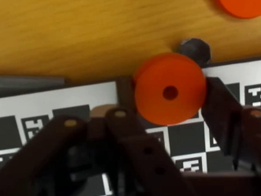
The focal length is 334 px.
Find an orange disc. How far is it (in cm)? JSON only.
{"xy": [170, 80], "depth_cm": 16.1}
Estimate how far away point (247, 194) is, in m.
0.089
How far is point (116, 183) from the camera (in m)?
0.113
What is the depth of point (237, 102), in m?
0.137
